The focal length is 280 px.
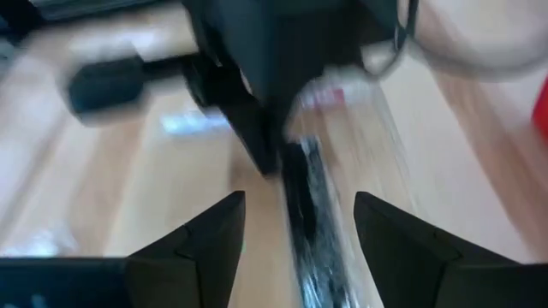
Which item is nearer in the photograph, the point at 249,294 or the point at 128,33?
the point at 249,294

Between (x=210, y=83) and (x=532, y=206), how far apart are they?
0.644ft

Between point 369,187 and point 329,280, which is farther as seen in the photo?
point 369,187

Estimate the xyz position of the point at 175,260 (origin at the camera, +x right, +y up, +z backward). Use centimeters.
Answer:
(-2.1, -2.2, -5.7)

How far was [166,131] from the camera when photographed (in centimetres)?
24.8

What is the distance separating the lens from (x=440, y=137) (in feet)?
0.65

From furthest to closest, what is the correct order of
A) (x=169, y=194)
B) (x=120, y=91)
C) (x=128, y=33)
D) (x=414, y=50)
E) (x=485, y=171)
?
(x=128, y=33), (x=414, y=50), (x=169, y=194), (x=485, y=171), (x=120, y=91)

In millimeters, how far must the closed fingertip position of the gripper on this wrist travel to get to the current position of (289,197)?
83

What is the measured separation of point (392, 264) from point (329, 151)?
0.14 m

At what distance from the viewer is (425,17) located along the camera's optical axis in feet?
0.91

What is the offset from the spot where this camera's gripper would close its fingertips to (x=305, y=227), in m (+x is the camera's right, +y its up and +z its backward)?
(0.010, -0.028, -0.068)

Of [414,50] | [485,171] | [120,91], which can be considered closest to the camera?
[120,91]

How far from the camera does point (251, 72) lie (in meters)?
0.11

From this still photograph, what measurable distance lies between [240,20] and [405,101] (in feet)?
0.56

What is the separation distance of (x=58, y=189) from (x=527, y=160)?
34.9 cm

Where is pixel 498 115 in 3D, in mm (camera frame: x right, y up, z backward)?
(163, 28, -200)

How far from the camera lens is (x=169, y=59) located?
0.14m

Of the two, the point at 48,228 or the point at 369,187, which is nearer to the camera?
the point at 369,187

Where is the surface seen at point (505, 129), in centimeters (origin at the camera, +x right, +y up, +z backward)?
(16.2, 1.8, -19.2)

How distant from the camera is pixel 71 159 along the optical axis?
0.817ft

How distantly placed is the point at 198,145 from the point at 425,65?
0.21 m

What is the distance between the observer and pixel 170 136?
9.60 inches

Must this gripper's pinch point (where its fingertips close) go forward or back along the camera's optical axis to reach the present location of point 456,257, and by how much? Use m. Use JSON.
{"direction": "back", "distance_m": 0.052}

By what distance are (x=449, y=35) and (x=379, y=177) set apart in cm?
17.1

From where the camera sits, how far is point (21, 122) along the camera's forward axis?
0.29m

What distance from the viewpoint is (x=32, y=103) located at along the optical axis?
0.31m

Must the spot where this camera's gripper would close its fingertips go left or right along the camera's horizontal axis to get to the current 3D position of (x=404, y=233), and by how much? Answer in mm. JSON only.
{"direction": "right", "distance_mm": 23}
